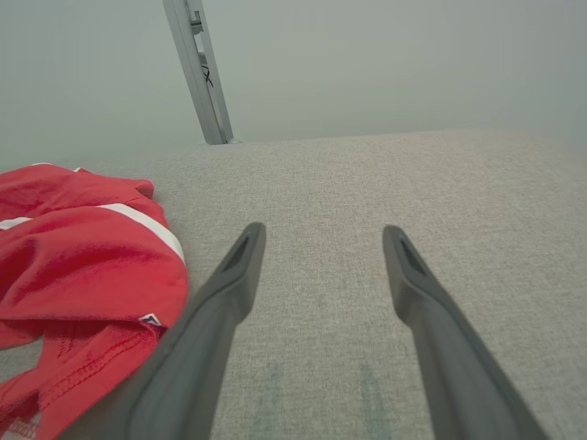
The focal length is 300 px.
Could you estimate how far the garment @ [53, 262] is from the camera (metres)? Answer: ~0.175 m
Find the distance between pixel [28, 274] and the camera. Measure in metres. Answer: ~0.174 m
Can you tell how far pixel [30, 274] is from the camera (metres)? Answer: ~0.174 m
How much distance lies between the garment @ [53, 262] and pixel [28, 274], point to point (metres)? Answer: ~0.014 m
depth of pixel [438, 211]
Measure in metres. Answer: ~0.239 m
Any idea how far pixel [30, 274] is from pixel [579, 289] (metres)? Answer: ~0.323 m
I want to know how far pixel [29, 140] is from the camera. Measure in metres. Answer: ~0.746 m
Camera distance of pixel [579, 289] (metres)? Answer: ~0.166 m
